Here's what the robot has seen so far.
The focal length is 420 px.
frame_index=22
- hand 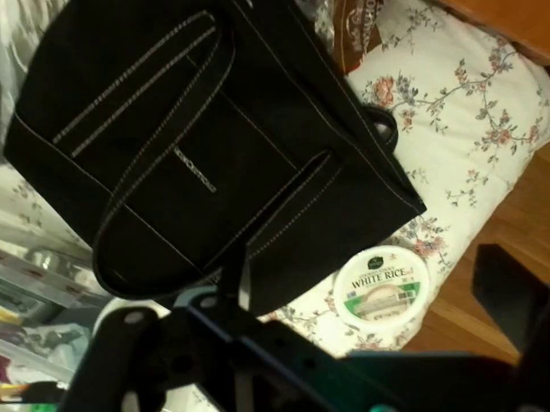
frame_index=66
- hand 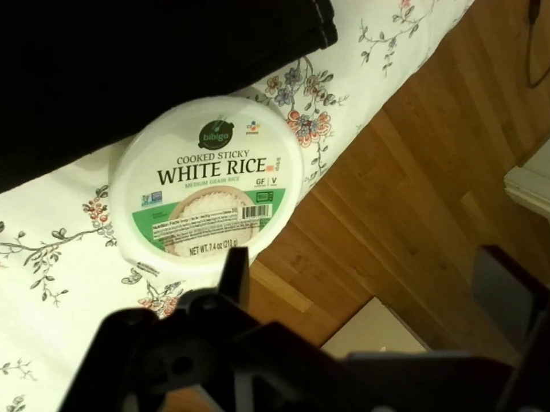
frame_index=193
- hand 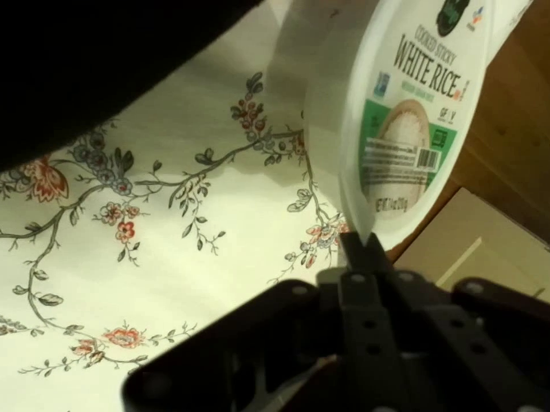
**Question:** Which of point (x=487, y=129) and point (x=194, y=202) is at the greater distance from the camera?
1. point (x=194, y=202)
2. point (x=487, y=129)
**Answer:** 2.

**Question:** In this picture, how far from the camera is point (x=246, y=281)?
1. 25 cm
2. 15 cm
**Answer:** 1.

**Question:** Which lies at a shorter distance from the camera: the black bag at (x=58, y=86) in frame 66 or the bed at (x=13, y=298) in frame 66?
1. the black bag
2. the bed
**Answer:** 1.

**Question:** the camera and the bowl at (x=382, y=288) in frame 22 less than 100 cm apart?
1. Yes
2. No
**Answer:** 1.

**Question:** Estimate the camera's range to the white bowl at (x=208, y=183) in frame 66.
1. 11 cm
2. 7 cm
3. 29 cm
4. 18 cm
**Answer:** 3.

